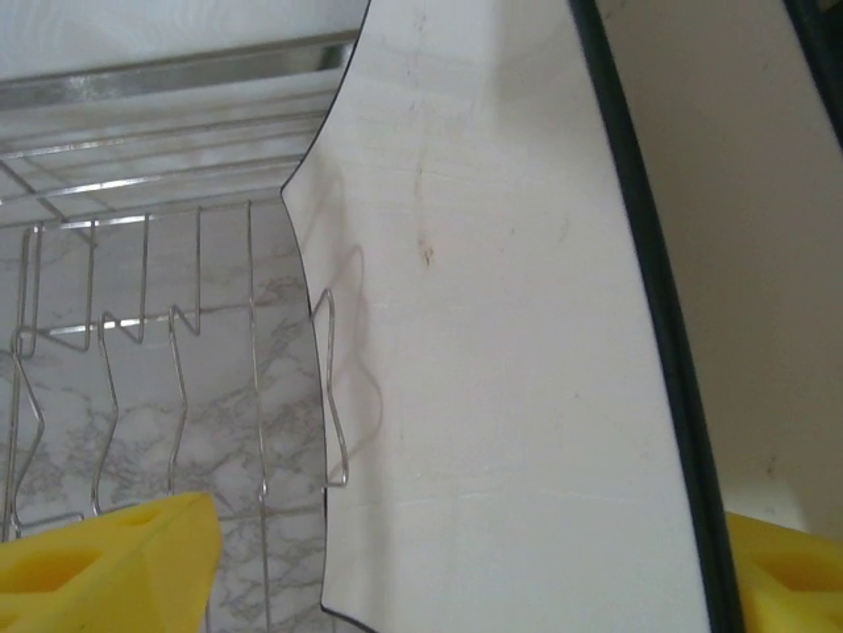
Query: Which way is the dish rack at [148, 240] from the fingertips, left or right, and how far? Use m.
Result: Left: 0.170 metres.
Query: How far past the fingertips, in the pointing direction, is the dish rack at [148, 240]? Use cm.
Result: Roughly 23.5 centimetres.
